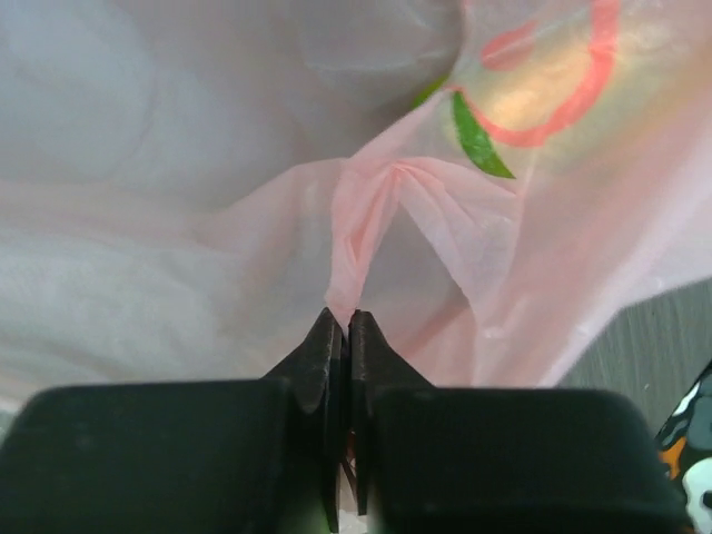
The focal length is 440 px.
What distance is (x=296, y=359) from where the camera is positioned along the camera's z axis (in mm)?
90

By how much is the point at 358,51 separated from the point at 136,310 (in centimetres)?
16.8

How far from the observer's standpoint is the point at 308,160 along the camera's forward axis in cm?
21.3

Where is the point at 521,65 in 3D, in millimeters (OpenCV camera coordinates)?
(82, -101, 217)

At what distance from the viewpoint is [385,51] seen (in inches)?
8.15

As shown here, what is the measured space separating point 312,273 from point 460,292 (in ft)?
0.28

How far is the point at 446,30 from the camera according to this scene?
0.21 metres

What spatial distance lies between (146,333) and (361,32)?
0.18 meters

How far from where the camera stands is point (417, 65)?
21.2cm

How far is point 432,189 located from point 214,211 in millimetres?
105

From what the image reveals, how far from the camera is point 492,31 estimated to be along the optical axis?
0.695ft

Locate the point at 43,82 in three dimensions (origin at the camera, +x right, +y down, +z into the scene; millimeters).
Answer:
(-129, -76, 178)

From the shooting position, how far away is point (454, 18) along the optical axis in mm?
208

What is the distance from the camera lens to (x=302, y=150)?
0.690 ft

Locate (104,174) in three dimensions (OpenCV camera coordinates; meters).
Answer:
(-0.113, -0.041, 0.193)

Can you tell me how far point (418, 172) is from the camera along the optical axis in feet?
0.67

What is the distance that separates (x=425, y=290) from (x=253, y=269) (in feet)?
0.31

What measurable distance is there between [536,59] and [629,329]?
193 mm
